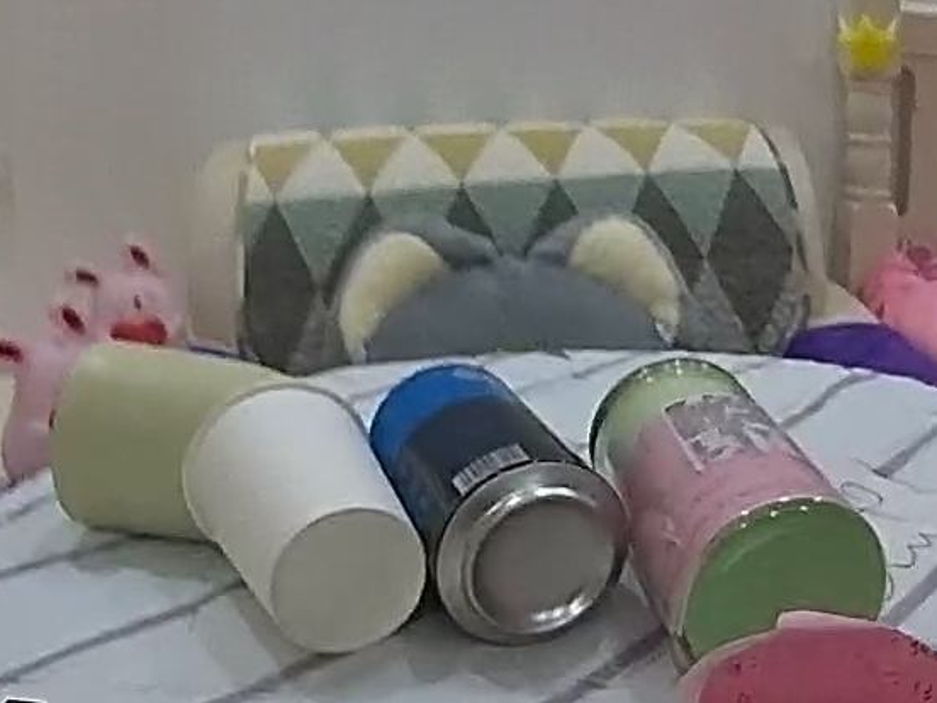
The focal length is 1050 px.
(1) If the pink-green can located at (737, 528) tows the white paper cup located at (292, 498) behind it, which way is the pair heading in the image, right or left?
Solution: right
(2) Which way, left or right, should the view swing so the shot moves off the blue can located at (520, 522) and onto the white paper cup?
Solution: left
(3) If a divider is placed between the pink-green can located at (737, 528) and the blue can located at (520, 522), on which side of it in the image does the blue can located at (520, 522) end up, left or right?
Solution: left
